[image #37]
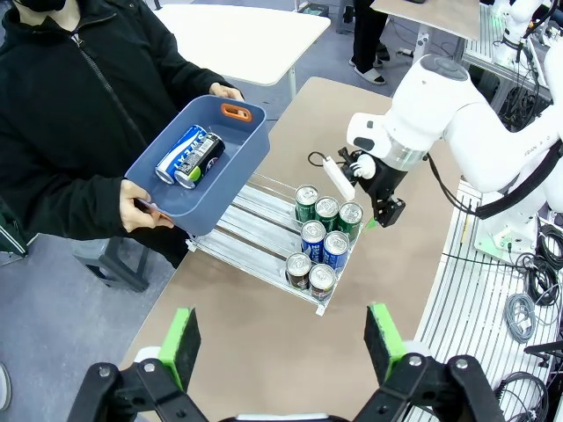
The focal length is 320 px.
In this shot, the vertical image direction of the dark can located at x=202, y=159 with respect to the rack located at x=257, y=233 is up.
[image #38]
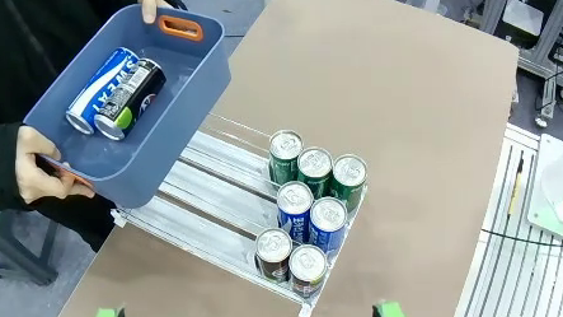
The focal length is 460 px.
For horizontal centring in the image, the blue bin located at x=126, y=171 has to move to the right.
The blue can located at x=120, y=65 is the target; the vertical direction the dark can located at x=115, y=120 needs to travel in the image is up.
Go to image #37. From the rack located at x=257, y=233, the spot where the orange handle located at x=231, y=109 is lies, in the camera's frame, 4 cm left, 27 cm up and 15 cm back.
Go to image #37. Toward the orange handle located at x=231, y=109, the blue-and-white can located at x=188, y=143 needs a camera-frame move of 8 cm right, 8 cm up and 3 cm forward.
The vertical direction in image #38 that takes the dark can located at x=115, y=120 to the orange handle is up.
